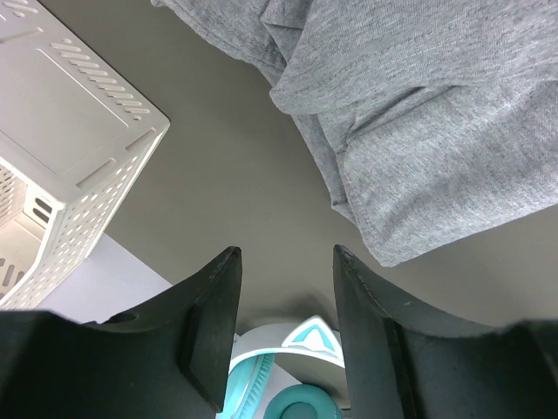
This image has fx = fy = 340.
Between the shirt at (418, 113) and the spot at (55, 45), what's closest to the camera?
The shirt at (418, 113).

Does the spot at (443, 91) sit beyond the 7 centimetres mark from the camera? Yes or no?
Yes.

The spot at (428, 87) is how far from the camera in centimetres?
About 13.9 centimetres.

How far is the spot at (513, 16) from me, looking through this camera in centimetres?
About 11.3 centimetres.

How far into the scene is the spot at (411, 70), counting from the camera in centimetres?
About 13.0 centimetres.

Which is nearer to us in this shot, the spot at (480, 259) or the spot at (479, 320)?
The spot at (480, 259).

